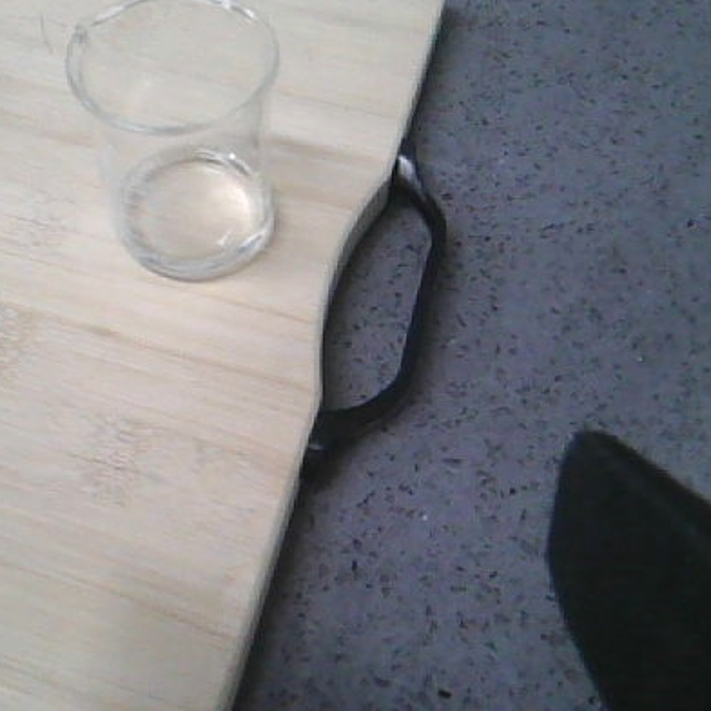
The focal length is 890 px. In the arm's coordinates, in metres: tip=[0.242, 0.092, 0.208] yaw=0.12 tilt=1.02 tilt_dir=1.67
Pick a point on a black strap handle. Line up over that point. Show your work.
Black strap handle: at (340, 428)
Spot straight below the gripper: (271, 685)
Error right in the picture ~ 0.019 m
Error up in the picture ~ 0.054 m
Picture right, in the arm's axes = (cos(yaw), sin(yaw)) = (cos(0.12), sin(0.12)) = (0.993, 0.120)
Picture up, in the arm's axes = (-sin(yaw), cos(yaw)) = (-0.120, 0.993)
Move = error right * picture right + error up * picture up = 0.019 * (0.993, 0.120) + 0.054 * (-0.120, 0.993) = (0.012, 0.056) m
Target = tip + move = (0.242, 0.092) + (0.012, 0.056) = (0.254, 0.148) m
Distance to move = sqrt(0.012**2 + 0.056**2) = 0.057 m
Lined up before moving (within 0.02 m)? 0.057 >= 0.02, so no
